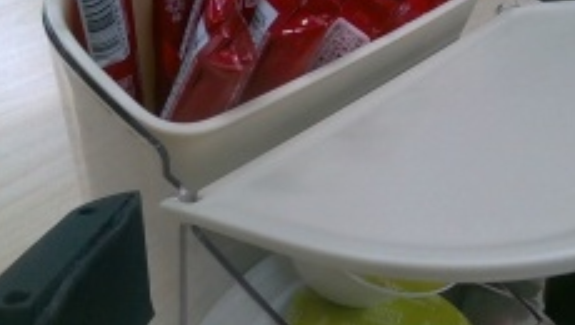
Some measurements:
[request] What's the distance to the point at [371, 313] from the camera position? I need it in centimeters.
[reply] 15.0
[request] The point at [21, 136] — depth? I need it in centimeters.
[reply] 28.9
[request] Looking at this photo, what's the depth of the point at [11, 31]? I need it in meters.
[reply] 0.348
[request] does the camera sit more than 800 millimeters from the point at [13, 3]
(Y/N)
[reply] N.
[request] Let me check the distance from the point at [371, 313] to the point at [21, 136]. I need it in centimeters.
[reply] 22.3
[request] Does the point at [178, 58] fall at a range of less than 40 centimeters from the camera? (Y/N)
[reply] Y.
